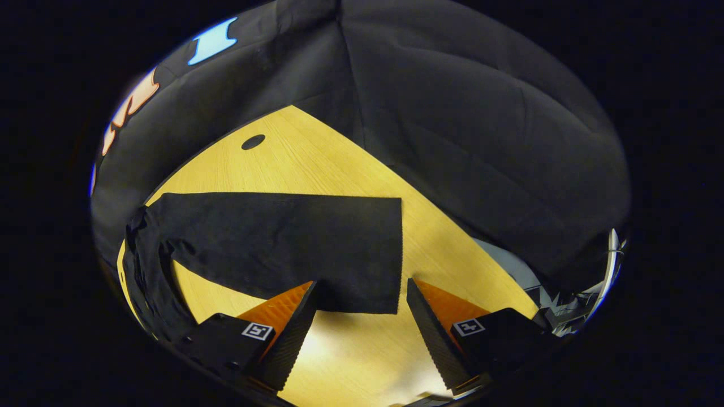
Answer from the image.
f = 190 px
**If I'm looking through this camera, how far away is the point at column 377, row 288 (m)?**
Approx. 0.146 metres

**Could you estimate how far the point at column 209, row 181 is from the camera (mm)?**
Approx. 248 millimetres

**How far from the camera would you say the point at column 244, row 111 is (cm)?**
Approx. 43.8 centimetres

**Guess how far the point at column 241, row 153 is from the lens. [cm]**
Approx. 28.1 centimetres

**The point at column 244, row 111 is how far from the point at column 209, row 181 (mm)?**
Approx. 410 millimetres

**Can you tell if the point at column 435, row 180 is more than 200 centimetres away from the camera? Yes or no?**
No

